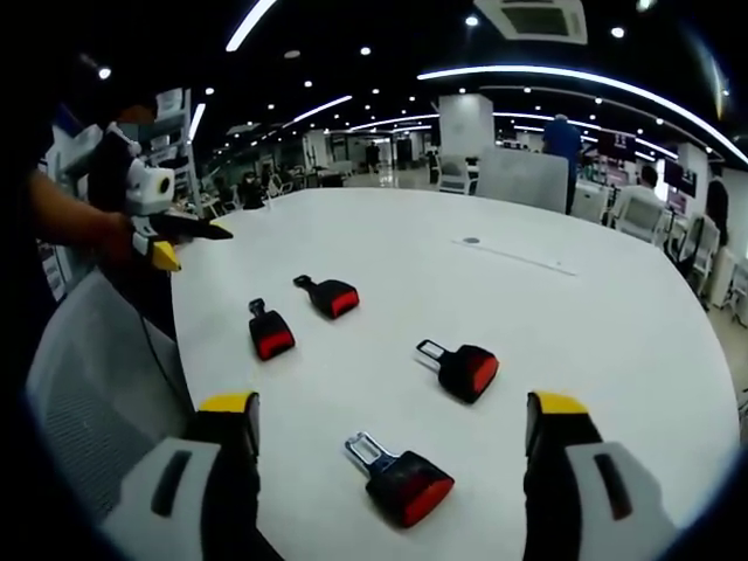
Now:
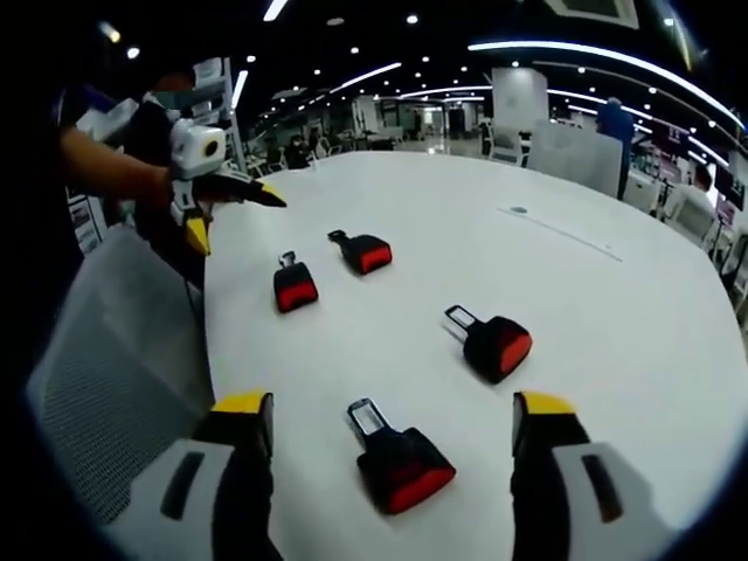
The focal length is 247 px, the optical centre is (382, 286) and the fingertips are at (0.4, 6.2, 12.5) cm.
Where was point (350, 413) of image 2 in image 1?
[347, 447]
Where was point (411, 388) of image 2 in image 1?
[398, 418]
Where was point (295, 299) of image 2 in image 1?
[273, 347]
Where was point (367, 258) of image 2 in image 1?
[337, 304]
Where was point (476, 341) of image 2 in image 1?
[448, 369]
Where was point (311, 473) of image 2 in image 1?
[323, 506]
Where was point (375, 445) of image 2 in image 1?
[378, 472]
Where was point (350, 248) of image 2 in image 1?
[318, 294]
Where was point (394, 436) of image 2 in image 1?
[392, 461]
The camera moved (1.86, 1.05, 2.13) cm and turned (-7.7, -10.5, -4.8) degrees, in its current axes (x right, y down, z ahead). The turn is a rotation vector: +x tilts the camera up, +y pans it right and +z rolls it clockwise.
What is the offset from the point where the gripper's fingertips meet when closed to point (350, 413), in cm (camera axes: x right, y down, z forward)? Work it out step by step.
Same point in image 1: (347, 447)
Lens distortion: too large to triangulate
Depth ≈ 16.8 cm
Right of the camera ≈ -2.4 cm
Down from the camera ≈ 9.6 cm
From the fingertips = (right, down, depth) − fingertips = (-2.4, 9.6, 16.8) − (0.4, 6.2, 12.5) = (-2.8, 3.4, 4.3) cm
Is that point where the fingertips would close? no
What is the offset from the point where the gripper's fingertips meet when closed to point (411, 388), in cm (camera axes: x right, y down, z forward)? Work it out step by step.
Same point in image 1: (398, 418)
Lens distortion: too large to triangulate
Depth ≈ 18.7 cm
Right of the camera ≈ 2.4 cm
Down from the camera ≈ 8.3 cm
From the fingertips = (right, down, depth) − fingertips = (2.4, 8.3, 18.7) − (0.4, 6.2, 12.5) = (2.0, 2.1, 6.2) cm
Is that point where the fingertips would close? no
